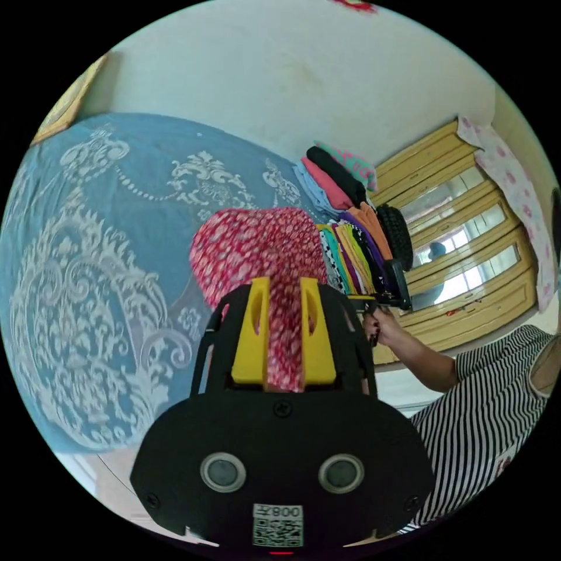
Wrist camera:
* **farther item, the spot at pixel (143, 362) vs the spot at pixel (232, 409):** the spot at pixel (143, 362)
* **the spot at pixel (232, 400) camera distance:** 2 inches
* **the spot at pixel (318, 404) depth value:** 2 inches
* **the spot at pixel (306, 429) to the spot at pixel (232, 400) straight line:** 1 inch
